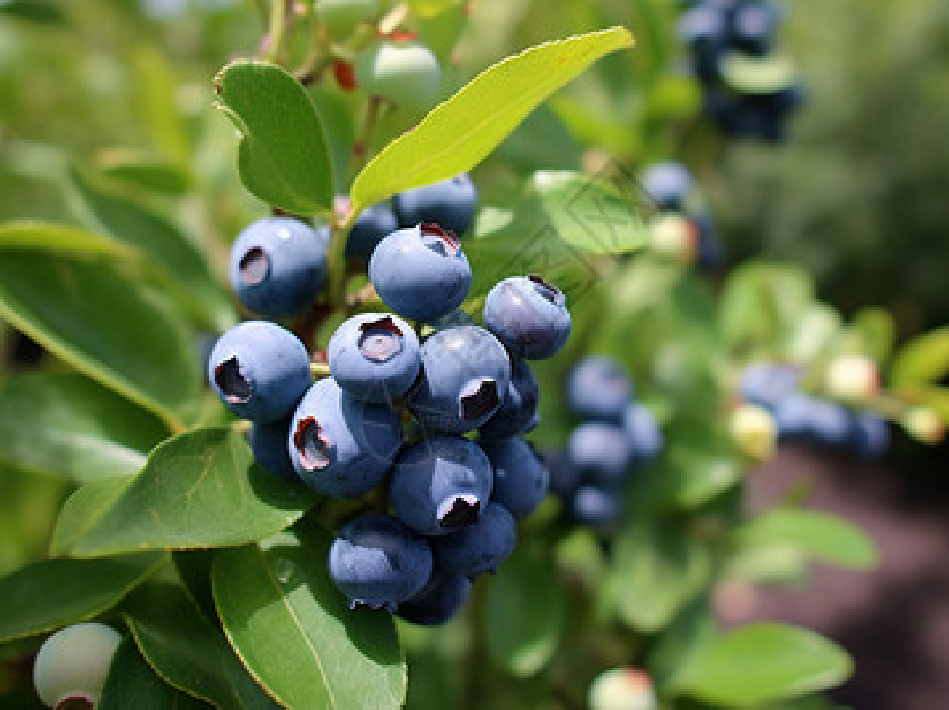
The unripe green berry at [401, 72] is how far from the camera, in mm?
158
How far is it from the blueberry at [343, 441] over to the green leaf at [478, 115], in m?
0.048
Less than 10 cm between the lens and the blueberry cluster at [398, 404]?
No.
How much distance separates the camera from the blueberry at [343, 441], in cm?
13.1
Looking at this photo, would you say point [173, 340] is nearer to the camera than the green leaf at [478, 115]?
No.
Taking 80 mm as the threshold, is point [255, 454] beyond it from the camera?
Yes.
